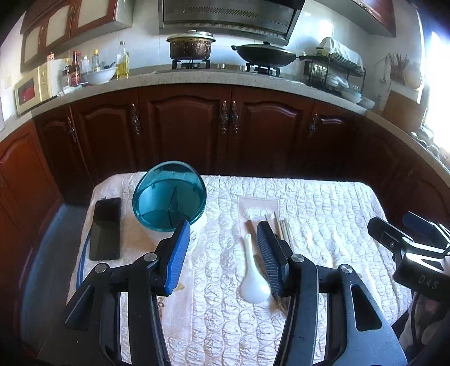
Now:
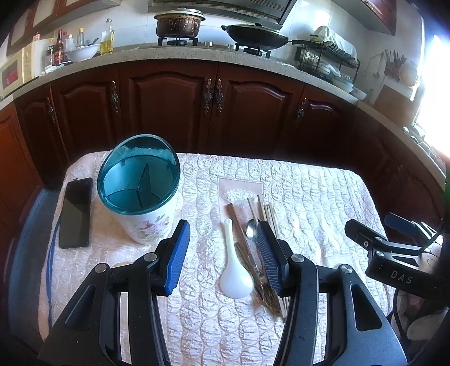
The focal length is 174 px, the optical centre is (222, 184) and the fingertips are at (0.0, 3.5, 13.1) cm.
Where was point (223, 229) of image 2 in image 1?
[244, 243]
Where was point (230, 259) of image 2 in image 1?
[249, 269]
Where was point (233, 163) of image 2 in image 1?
[251, 183]
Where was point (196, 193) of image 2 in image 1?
[218, 212]
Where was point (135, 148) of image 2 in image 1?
[163, 173]
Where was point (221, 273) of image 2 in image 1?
[241, 282]
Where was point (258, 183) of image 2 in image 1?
[273, 200]
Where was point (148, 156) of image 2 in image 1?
[177, 180]
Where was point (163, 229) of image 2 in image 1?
[191, 243]
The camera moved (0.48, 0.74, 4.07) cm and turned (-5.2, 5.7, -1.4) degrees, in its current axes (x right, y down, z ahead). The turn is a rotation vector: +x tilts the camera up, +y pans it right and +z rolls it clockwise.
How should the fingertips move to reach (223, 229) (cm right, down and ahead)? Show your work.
Same point in image 1: (244, 243)
Lens distortion: small
With the camera's turn undone = (244, 243) rotated by (5.2, -5.7, 1.4) degrees = (225, 226)
Disparity in y = 226 - 229 = -3 px, too small to triangulate
Estimated depth ≈ 31.2 cm
Right of the camera ≈ 0.2 cm
Down from the camera ≈ 8.3 cm
Offset = (right, down, depth) - fingertips = (0.2, 8.3, 31.2) - (0.0, 3.5, 13.1) = (0.2, 4.8, 18.1) cm
Between the fingers? no
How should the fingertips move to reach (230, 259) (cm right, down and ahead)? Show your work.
Same point in image 1: (249, 269)
Lens distortion: small
With the camera's turn undone = (249, 269) rotated by (5.2, -5.7, 1.4) degrees = (229, 250)
Disparity in y = 250 - 259 = -9 px, too small to triangulate
Estimated depth ≈ 27.2 cm
Right of the camera ≈ 1.3 cm
Down from the camera ≈ 12.5 cm
Offset = (right, down, depth) - fingertips = (1.3, 12.5, 27.2) - (0.0, 3.5, 13.1) = (1.3, 9.0, 14.1) cm
Between the fingers? no
